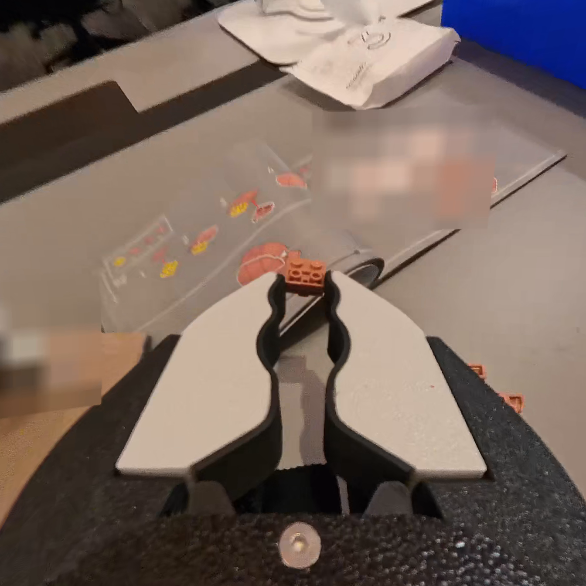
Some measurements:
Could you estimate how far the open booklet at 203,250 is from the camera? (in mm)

around 229 mm

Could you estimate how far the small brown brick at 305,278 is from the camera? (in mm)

around 139 mm

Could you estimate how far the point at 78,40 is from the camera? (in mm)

around 1895 mm

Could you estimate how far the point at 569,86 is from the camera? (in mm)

around 301 mm

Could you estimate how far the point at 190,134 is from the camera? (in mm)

around 334 mm

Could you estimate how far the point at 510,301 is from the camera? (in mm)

around 206 mm

